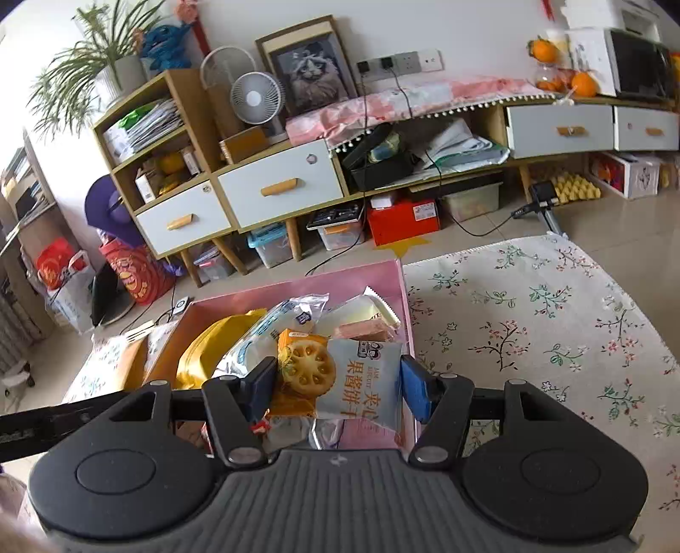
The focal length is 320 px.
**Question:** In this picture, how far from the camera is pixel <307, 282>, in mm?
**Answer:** 319 millimetres.

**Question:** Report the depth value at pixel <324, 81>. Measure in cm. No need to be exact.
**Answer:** 93 centimetres.

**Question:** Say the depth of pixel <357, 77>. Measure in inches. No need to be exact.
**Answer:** 36 inches.

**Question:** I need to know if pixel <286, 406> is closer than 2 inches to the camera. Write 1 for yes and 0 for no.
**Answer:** 0

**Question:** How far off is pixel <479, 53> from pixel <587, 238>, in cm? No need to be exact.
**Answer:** 75 centimetres.

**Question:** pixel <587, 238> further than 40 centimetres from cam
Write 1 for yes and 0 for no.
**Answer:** 1

